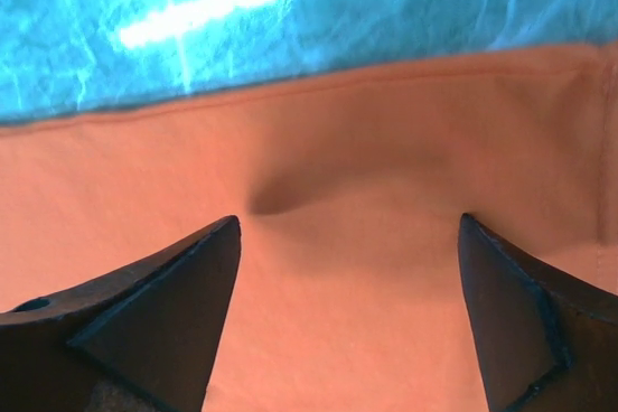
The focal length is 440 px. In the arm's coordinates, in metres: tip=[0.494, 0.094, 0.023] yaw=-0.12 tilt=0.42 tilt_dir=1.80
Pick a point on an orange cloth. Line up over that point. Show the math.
Orange cloth: at (349, 172)
Where the gripper would land: (350, 217)
Gap right in the picture ≈ 0.001 m
Gap up in the picture ≈ 0.018 m
Picture right, in the arm's axes = (cos(yaw), sin(yaw)) = (cos(-0.12), sin(-0.12)) = (0.993, -0.120)
Picture up, in the arm's axes = (-sin(yaw), cos(yaw)) = (0.120, 0.993)
Move = gap right × picture right + gap up × picture up = 0.001 × (0.993, -0.120) + 0.018 × (0.120, 0.993) = (0.003, 0.018) m
New position = tip + move = (0.494, 0.094) + (0.003, 0.018) = (0.497, 0.112) m
Distance to move = √(0.003² + 0.018²) = 0.018 m
Lined up to begin with (within 0.02 m)? 0.018 < 0.02, so yes
